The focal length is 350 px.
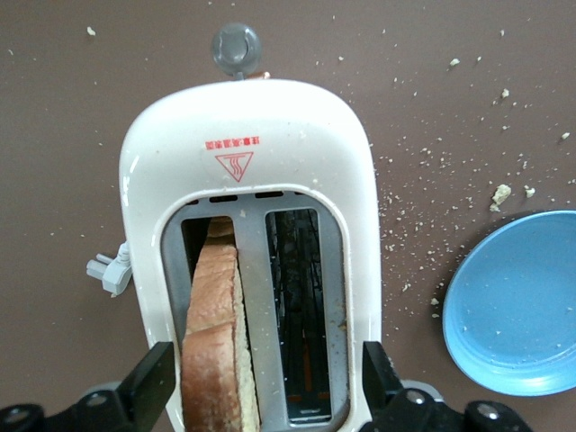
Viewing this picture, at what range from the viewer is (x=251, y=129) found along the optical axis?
154mm

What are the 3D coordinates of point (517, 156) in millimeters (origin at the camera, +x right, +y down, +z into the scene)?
(209, -59, 320)

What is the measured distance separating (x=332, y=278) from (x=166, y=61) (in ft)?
0.782

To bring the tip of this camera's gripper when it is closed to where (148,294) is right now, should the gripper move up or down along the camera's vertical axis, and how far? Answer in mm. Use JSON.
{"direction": "up", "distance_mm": 25}

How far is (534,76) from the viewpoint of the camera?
302 mm

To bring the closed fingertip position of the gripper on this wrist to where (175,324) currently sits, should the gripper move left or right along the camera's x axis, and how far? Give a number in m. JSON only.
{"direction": "left", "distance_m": 0.049}

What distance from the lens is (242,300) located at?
0.179 meters

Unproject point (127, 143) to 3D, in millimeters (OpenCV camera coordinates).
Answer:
(-75, -35, 158)

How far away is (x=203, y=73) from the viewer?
0.297 meters

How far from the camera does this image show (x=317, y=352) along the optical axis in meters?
0.205

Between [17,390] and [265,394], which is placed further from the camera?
[17,390]

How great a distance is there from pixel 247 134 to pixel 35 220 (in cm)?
28.6

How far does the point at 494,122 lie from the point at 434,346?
234 millimetres

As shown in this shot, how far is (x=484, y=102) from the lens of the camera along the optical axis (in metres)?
0.307

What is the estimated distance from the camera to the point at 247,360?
18.1 cm

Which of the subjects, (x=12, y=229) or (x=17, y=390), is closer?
(x=12, y=229)

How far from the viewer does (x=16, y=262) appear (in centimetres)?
33.9

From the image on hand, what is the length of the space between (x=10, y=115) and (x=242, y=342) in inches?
11.93

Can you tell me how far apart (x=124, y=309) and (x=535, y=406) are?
18.38 inches

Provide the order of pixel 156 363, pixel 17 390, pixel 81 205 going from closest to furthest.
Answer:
pixel 156 363 < pixel 81 205 < pixel 17 390

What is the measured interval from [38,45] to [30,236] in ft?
0.563

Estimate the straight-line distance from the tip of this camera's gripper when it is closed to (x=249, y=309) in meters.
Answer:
0.026

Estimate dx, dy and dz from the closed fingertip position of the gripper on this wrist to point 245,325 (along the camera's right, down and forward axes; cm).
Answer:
(-1.4, -0.6, 2.1)

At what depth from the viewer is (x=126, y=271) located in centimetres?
31.8

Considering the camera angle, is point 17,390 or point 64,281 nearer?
point 64,281

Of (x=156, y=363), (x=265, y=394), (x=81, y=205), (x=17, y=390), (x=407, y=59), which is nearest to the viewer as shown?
(x=156, y=363)

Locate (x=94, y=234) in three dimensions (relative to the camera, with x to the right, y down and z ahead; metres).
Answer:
(-0.188, 0.014, 0.332)
